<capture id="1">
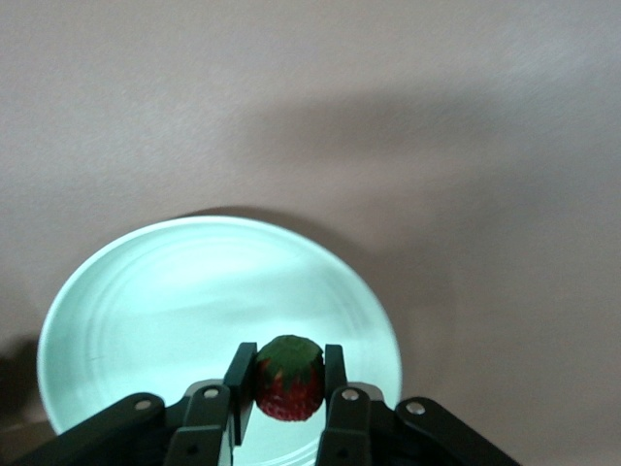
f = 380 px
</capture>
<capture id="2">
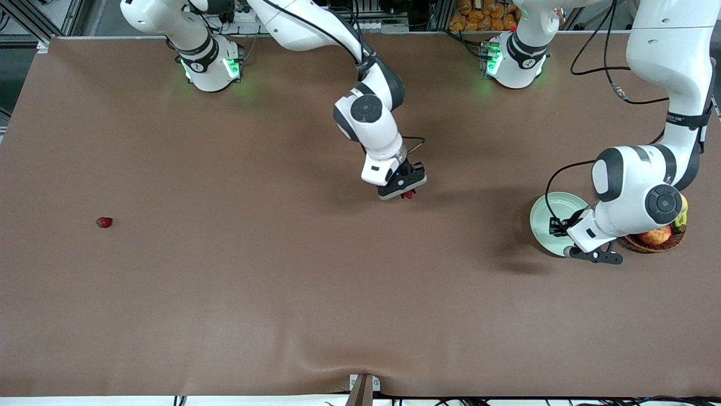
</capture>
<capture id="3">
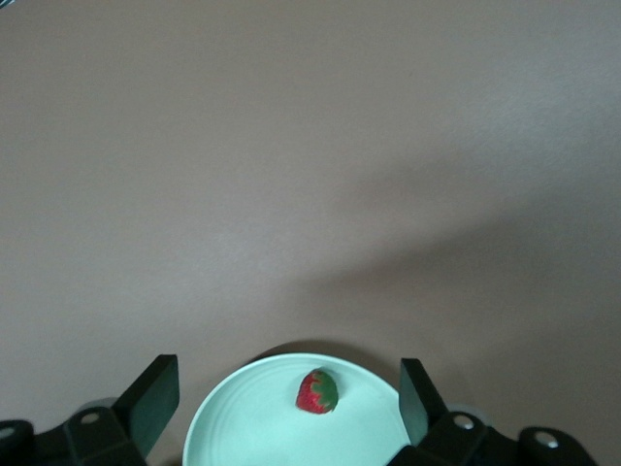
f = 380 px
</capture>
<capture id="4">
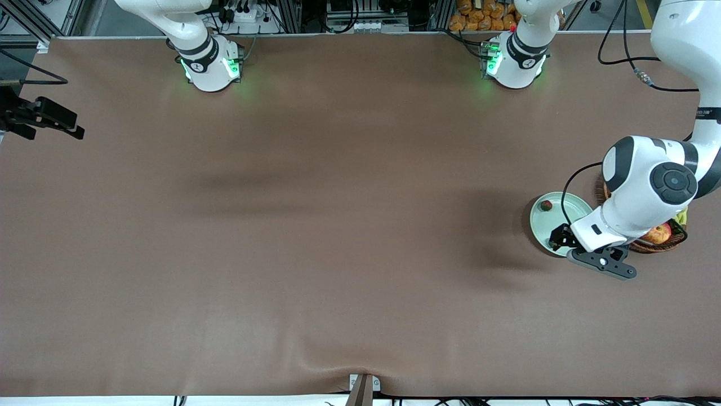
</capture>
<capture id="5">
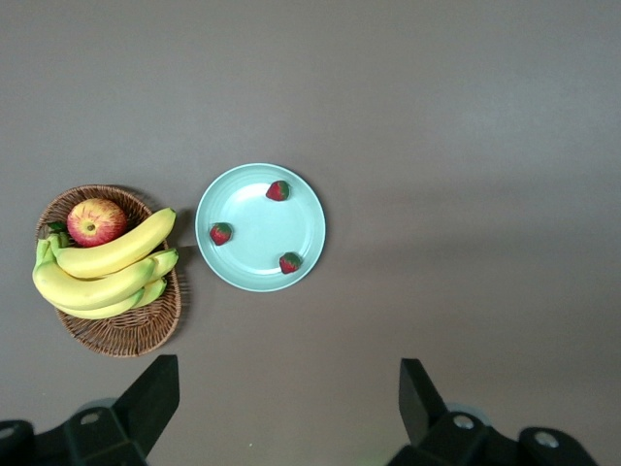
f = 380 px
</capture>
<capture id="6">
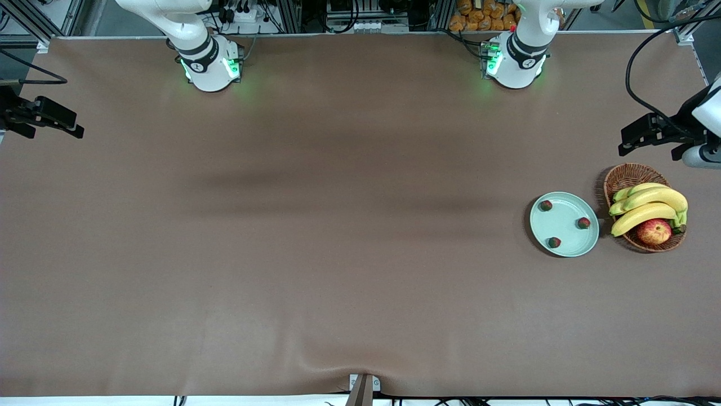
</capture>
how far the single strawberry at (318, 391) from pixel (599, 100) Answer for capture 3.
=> Around 30 centimetres.
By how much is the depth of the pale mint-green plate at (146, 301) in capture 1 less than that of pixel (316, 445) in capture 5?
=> 45 centimetres.
